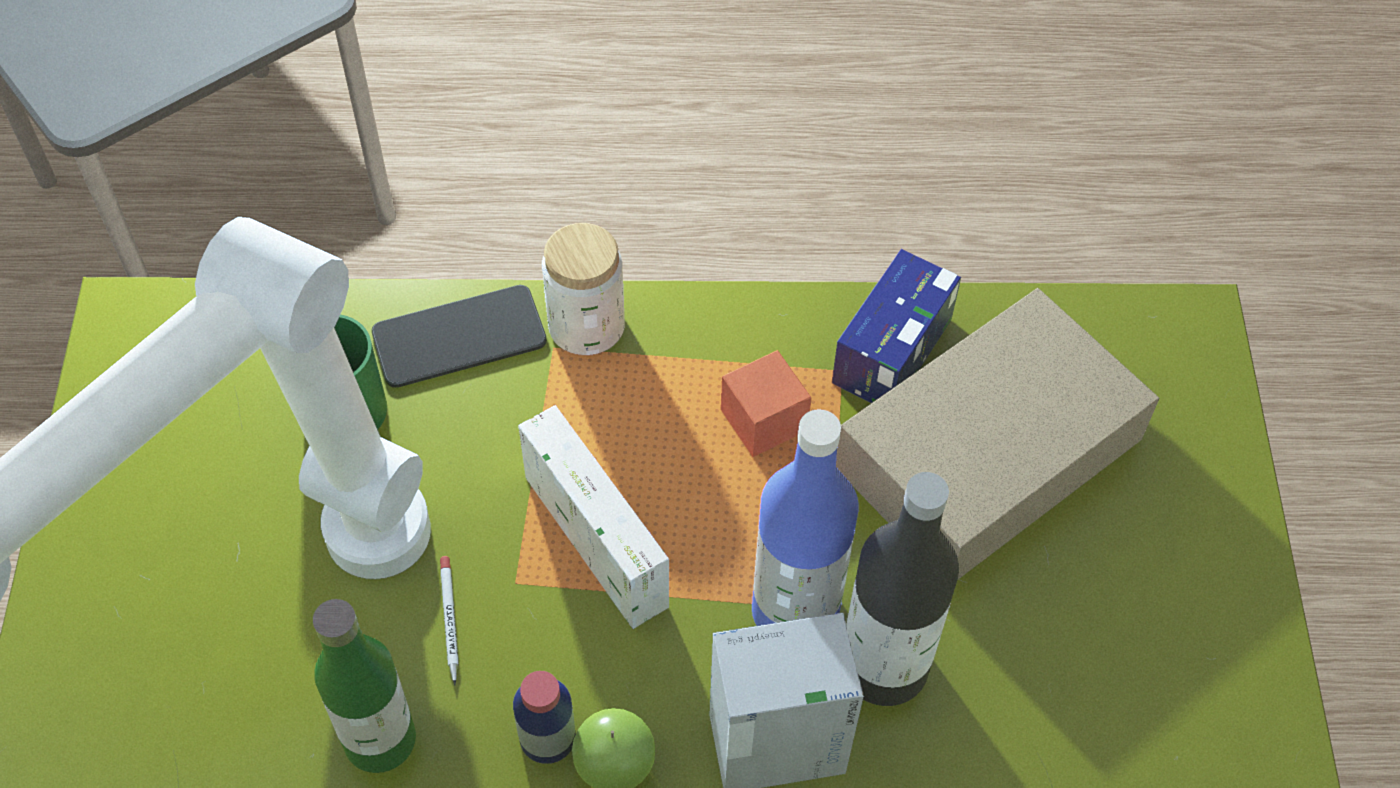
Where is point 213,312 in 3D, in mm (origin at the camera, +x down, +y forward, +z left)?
(-54, 1170, 324)

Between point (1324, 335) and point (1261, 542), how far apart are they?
115.1cm

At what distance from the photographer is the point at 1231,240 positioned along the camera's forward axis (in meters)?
2.70

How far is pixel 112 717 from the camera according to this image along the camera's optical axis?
145.9 centimetres

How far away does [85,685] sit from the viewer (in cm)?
147.4

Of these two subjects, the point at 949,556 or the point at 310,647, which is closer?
the point at 949,556

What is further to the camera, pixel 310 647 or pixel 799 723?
pixel 310 647

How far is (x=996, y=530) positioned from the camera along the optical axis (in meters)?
1.51

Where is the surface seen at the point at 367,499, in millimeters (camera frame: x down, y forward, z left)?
(86, 1429, 271)

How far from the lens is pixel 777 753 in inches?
54.06

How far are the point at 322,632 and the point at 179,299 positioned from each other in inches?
22.03

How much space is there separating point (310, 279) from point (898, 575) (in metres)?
0.48

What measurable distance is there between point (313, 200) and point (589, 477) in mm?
1388

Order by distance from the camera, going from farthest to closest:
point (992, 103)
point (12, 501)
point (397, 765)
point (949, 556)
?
1. point (992, 103)
2. point (397, 765)
3. point (949, 556)
4. point (12, 501)

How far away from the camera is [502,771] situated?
1.44 metres

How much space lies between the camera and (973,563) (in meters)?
1.53

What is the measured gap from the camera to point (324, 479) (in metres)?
1.44
